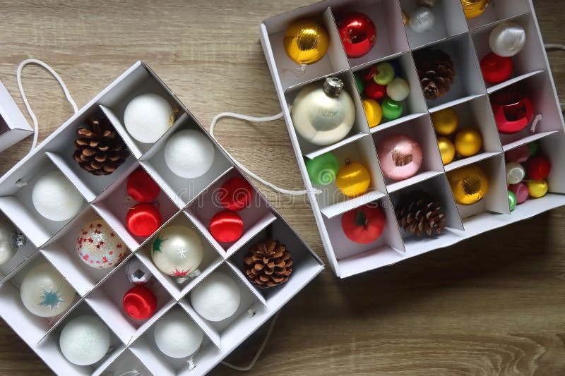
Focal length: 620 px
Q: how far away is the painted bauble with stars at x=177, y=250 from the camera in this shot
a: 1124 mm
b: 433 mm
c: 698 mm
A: c
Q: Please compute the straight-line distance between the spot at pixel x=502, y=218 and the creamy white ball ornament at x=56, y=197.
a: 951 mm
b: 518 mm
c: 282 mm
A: b
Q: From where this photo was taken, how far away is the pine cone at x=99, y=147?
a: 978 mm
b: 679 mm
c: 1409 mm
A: b
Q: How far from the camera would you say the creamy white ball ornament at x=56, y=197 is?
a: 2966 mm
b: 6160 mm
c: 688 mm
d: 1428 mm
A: c
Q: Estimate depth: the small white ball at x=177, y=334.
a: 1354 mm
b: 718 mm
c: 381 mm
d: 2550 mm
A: b
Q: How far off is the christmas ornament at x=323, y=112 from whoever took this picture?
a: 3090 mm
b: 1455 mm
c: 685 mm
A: c
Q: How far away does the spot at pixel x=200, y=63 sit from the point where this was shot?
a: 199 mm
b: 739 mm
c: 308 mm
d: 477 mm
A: b
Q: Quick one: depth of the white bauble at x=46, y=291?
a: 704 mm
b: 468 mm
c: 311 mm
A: a
